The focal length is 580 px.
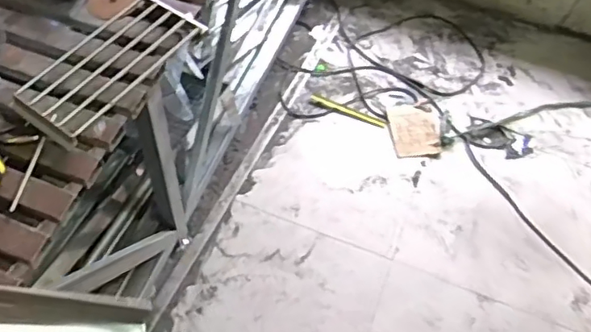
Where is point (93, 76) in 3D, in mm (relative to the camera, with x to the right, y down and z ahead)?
(-359, -160, 1004)

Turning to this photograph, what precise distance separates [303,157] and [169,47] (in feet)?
3.17

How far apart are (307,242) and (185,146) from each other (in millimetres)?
482

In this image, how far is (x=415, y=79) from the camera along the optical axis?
2.15 meters

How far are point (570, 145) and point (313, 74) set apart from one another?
2.897 feet

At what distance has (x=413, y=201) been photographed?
6.171ft

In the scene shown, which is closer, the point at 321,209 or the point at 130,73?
the point at 130,73

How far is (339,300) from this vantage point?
167.5cm

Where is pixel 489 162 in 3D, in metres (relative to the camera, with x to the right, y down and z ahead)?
(0.614, -0.011, 1.914)

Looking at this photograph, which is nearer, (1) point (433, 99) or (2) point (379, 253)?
(2) point (379, 253)

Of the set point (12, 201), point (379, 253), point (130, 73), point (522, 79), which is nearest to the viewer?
point (12, 201)

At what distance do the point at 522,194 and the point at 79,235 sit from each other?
4.371 feet

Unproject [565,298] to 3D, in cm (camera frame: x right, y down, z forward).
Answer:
(73.7, 36.4, 165.7)

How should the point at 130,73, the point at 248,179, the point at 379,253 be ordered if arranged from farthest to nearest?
the point at 248,179 > the point at 379,253 > the point at 130,73

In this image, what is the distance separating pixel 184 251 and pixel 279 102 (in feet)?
2.15

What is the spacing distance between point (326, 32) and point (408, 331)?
1.17 metres

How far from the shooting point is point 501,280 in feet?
5.66

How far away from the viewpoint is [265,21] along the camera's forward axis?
6.744ft

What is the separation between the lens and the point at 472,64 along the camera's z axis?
7.113 feet

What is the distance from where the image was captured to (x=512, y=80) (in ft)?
6.99

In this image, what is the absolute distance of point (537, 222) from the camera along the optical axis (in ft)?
5.88

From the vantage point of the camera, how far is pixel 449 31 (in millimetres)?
2239
